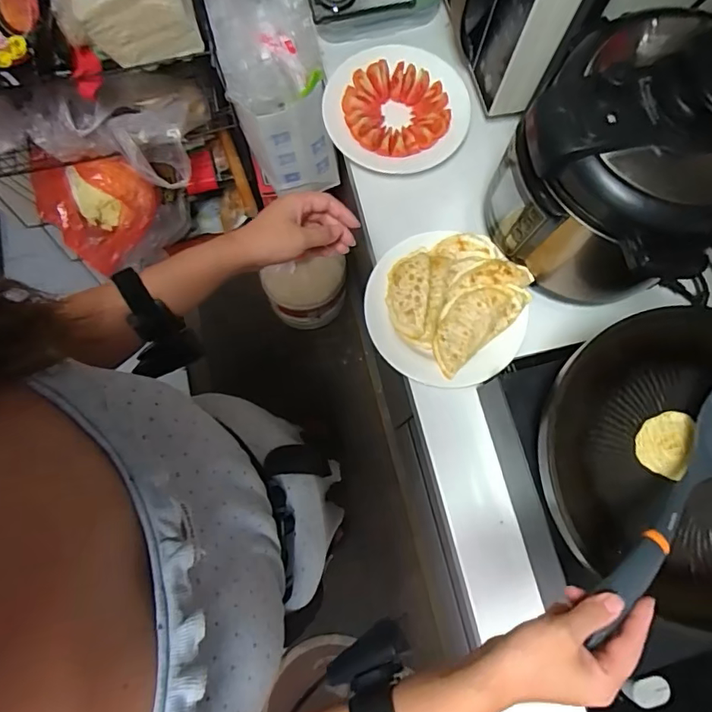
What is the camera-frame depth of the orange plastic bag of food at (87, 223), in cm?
95.2
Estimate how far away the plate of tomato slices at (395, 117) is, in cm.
75.8
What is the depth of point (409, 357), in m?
0.66
